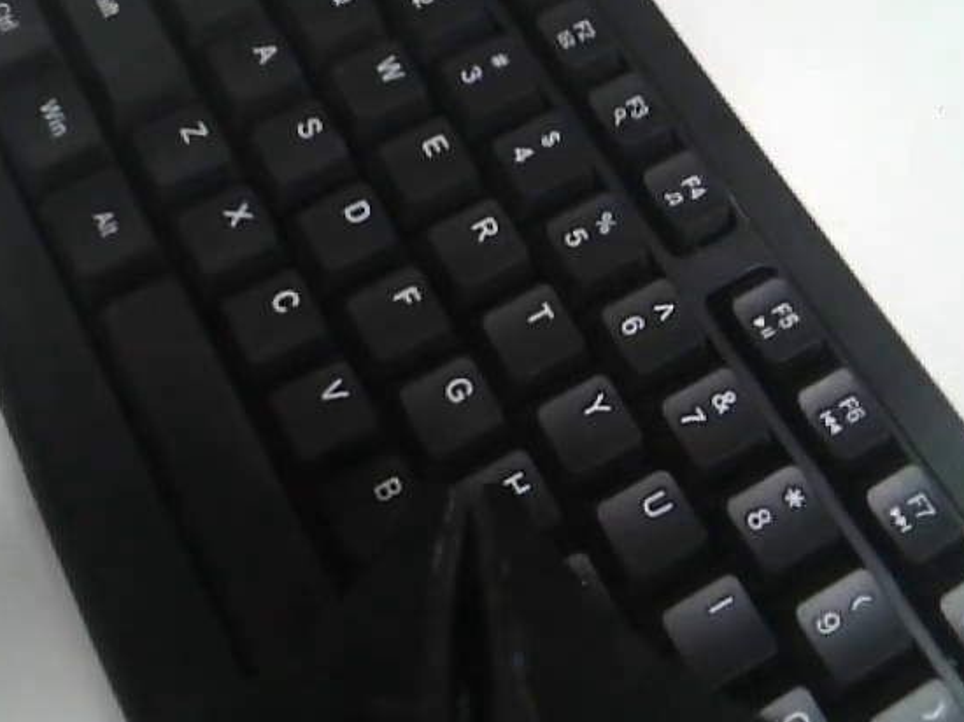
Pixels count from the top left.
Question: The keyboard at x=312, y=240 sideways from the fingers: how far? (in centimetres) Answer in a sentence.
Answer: With respect to the gripper tips, the lateral displacement of the keyboard at x=312, y=240 is 2.6 cm left.

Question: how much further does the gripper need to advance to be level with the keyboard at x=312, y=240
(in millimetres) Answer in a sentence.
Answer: The approach depth from the fingertips to the keyboard at x=312, y=240 is about 49 mm.

